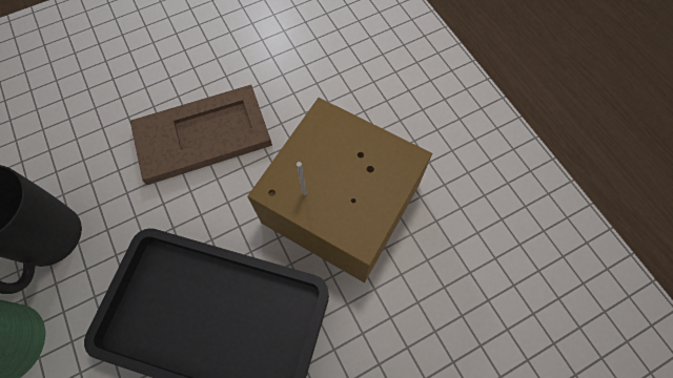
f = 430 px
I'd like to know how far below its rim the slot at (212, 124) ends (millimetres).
about 7 millimetres
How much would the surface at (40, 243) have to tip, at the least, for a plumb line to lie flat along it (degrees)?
about 2°
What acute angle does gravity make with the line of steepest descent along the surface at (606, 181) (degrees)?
about 90°
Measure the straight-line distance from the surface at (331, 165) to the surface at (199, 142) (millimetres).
about 181 millimetres
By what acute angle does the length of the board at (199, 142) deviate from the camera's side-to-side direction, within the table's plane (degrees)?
about 20°
